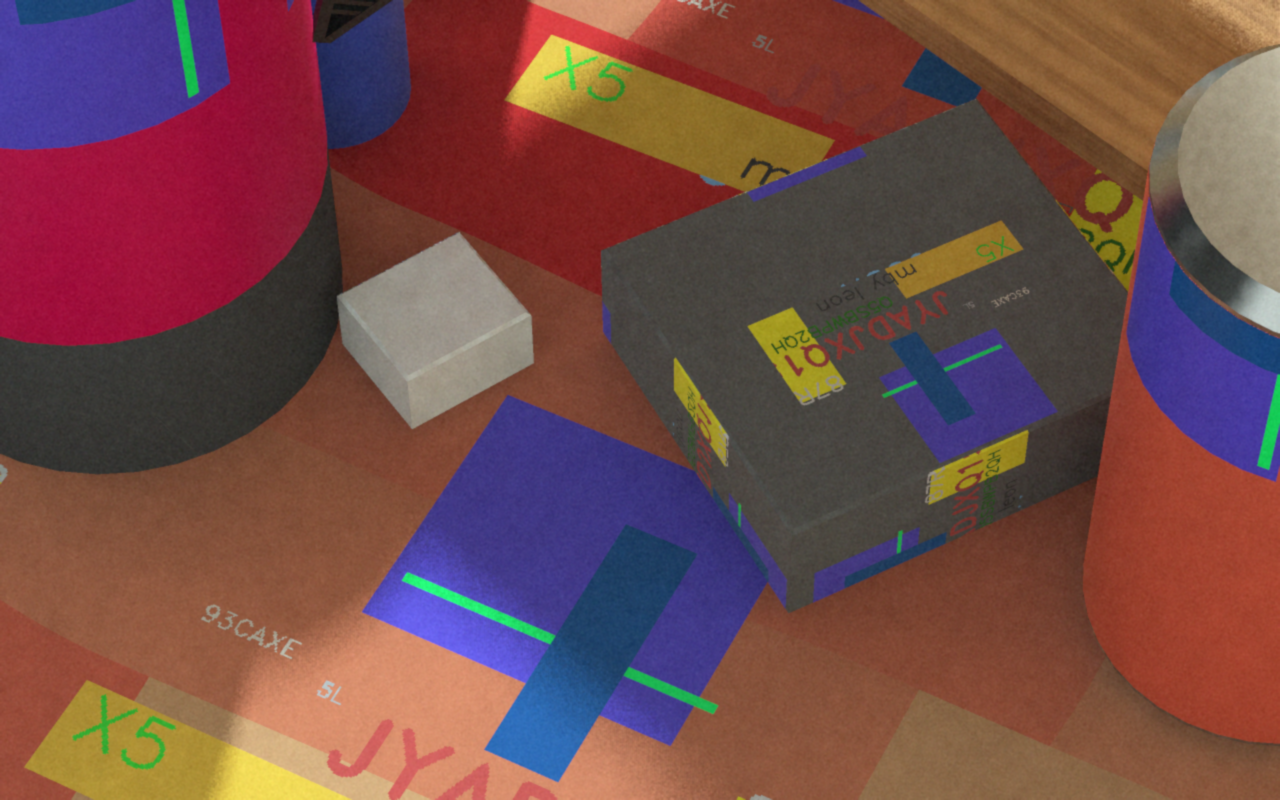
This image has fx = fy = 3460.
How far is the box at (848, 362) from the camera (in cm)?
65.9
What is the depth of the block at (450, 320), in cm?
67.1
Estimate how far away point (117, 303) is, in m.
0.62
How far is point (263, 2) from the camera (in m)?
0.59
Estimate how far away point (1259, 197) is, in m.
0.54
